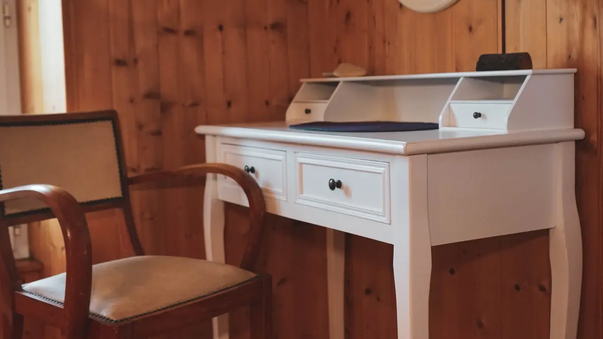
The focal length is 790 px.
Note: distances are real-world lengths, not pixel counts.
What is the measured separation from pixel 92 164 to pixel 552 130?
3.87 ft

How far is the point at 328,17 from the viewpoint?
2.65 metres

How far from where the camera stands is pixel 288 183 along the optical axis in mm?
1982

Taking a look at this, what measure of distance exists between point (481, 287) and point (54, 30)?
4.65ft

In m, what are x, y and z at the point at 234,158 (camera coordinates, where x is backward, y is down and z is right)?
(-2.25, -0.03, -0.19)

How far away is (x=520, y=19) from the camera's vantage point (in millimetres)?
1927

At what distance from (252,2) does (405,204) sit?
48.7 inches

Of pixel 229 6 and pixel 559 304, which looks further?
pixel 229 6

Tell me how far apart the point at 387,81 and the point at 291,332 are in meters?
0.96

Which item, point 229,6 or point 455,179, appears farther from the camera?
point 229,6

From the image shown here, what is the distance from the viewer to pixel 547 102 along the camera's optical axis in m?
1.75

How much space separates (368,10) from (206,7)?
52 cm

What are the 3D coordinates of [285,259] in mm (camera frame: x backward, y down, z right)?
(-2696, 306, -55)

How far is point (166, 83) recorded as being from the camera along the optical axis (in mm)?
2457

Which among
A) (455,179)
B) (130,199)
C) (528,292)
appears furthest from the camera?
(130,199)

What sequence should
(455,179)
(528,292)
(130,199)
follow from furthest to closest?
(130,199) > (528,292) > (455,179)

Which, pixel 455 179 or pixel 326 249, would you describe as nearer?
pixel 455 179

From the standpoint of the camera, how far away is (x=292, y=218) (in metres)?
2.02

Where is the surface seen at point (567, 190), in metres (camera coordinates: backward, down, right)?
(-1.78, 0.05, 0.59)

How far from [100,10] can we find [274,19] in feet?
1.92

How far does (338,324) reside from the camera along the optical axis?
8.50 ft

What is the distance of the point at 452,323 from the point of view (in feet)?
7.34

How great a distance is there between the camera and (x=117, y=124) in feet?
7.14
